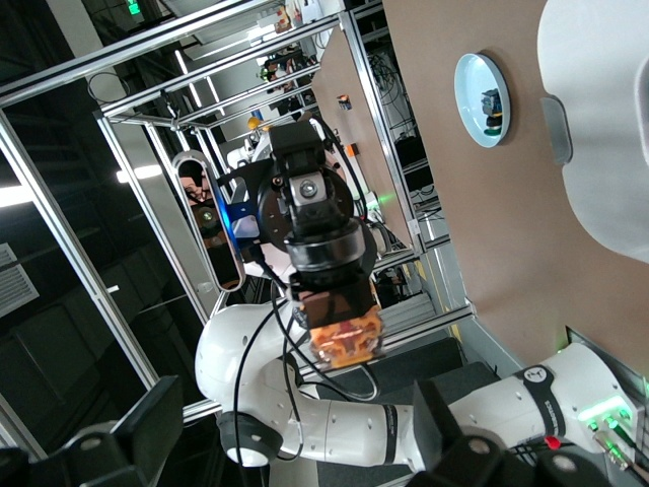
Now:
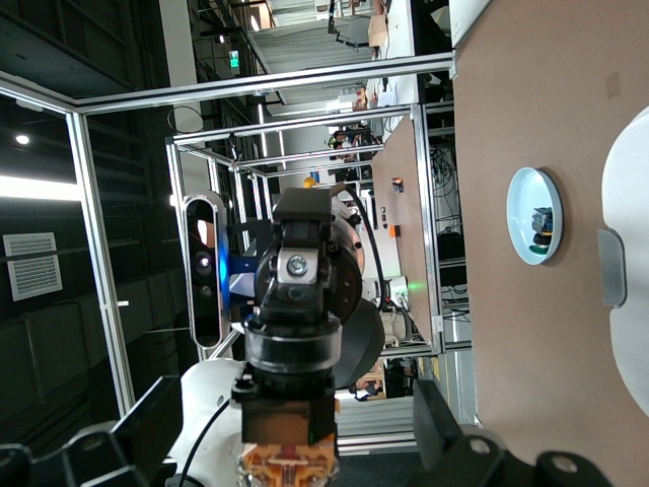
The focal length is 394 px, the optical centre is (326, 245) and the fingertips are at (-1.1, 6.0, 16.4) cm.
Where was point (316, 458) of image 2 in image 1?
[367, 325]
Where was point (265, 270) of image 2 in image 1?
[266, 206]
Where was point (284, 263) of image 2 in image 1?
[297, 189]
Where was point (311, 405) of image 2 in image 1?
[354, 287]
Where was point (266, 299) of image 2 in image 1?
[295, 220]
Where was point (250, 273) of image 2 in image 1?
[248, 216]
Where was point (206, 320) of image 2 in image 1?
[224, 266]
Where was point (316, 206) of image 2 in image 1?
[307, 135]
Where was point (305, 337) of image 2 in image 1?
[336, 238]
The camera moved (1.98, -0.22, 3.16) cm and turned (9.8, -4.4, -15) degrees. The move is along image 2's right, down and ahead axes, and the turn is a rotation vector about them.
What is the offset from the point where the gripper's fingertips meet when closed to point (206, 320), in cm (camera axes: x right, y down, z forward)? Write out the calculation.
Same point in image 1: (224, 266)
Lens distortion: small
Without the rotation = (224, 266) rotated by (-9.8, 4.4, 15) degrees = (243, 310)
Disparity in x = 243 - 206 = 37 px
Pixels from centre = 243 - 326 = -83 px
Depth = (focal length · move right - pixels from centre · move ahead) / disparity = (394 · 1.98 - (-83) · 3.16) / 37 = (780.12 - (-262.28)) / 37 = 1042.4 / 37 = 28.2 cm
Right of the camera = (x - centre x) · depth / focal length = (206 - 326) · 28.2 / 394 = -8.6 cm
Down from the camera = (y - centre y) · depth / focal length = (320 - 245) · 28.2 / 394 = 5.4 cm
Offset = (right, down, depth) - fingertips = (-8.6, 5.4, 28.2) - (-1.1, 6.0, 16.4) = (-7.5, -0.6, 11.8) cm
Between the fingers? no
